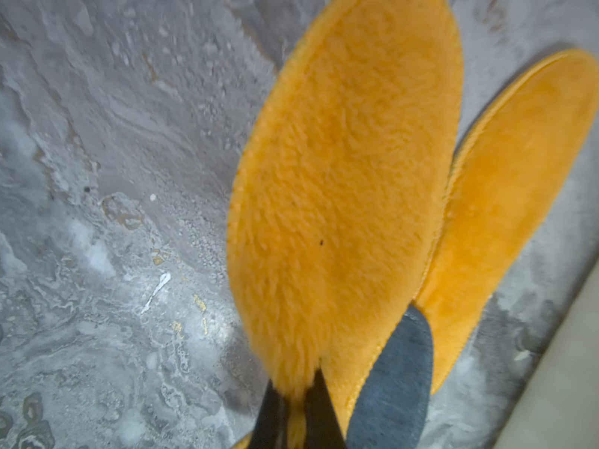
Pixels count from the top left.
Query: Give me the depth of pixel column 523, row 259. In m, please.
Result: 0.178 meters
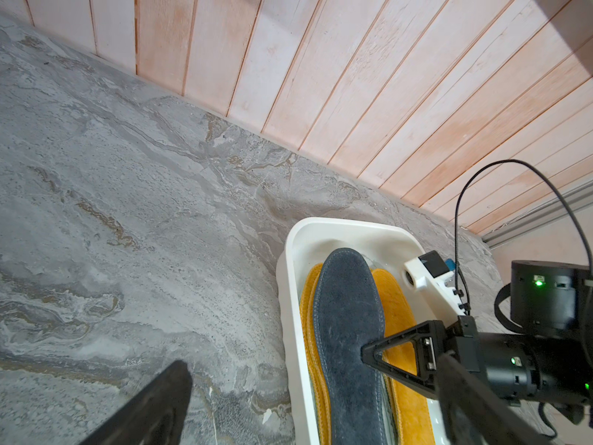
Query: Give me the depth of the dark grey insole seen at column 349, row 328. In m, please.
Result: 0.278 meters
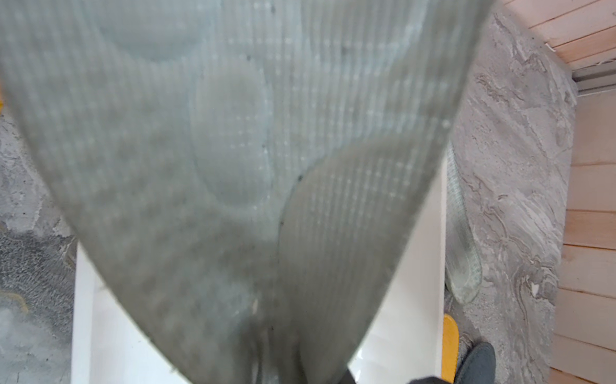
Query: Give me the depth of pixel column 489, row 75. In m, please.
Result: 0.441 meters
